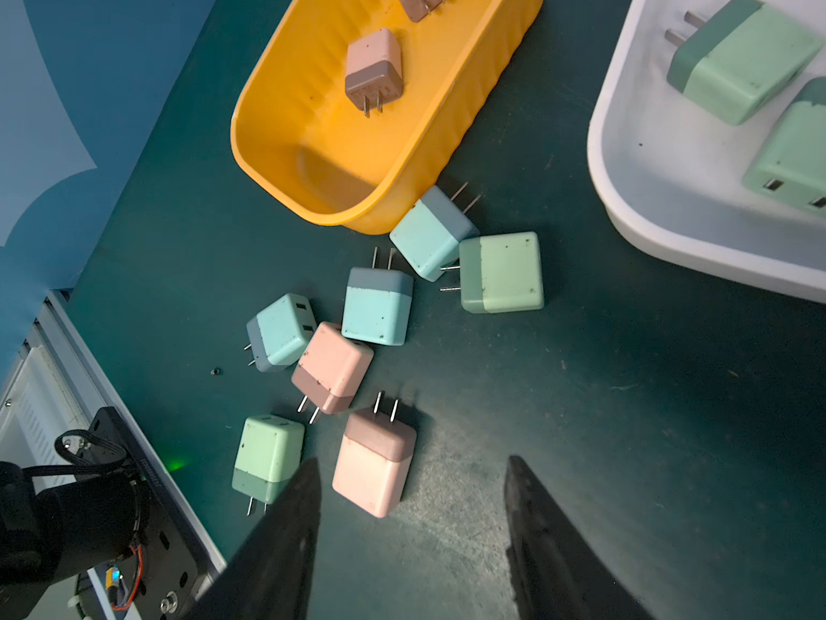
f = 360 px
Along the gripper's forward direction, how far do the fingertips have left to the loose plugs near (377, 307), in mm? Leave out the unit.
144
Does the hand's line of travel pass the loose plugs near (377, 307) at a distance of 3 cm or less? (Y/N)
N
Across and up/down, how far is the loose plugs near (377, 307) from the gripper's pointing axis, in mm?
left 23, down 33
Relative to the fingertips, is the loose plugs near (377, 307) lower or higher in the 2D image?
higher
